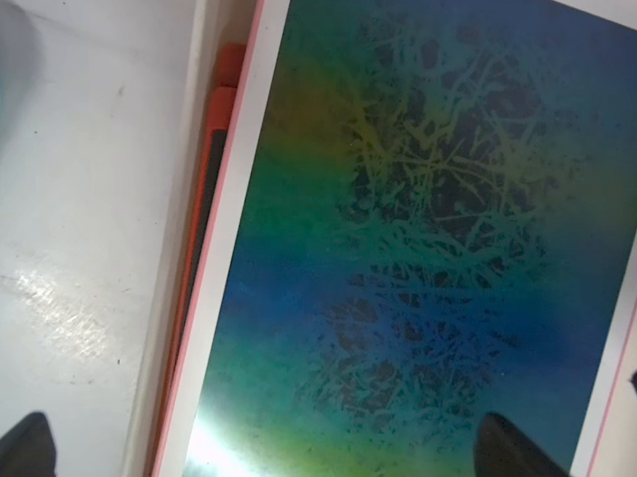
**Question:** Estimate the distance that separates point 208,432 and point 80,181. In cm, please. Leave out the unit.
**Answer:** 10.6

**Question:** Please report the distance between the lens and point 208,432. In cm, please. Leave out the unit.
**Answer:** 18.0

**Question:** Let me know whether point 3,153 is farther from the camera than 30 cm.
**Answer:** No.

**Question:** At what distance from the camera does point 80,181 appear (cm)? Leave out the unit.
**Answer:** 17.1

